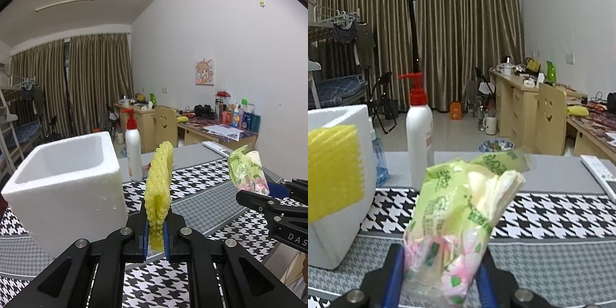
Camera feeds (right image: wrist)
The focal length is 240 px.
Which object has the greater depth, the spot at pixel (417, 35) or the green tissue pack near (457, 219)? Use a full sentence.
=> When the spot at pixel (417, 35) and the green tissue pack near (457, 219) are compared by camera distance, the farther is the spot at pixel (417, 35).
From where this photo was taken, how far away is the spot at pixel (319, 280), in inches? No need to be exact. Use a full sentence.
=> Along the camera's viewing axis, the spot at pixel (319, 280) is 9 inches out.
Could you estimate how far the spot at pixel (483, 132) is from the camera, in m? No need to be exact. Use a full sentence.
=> From the viewpoint of this photo, the spot at pixel (483, 132) is 2.96 metres away.
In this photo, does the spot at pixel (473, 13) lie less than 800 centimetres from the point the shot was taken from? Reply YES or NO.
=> YES.
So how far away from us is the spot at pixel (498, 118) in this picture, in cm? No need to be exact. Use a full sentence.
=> Seen from the camera, the spot at pixel (498, 118) lies at a depth of 286 centimetres.
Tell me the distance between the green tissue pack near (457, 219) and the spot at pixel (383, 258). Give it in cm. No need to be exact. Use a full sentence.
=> A straight line from the green tissue pack near (457, 219) to the spot at pixel (383, 258) would be 21 centimetres long.
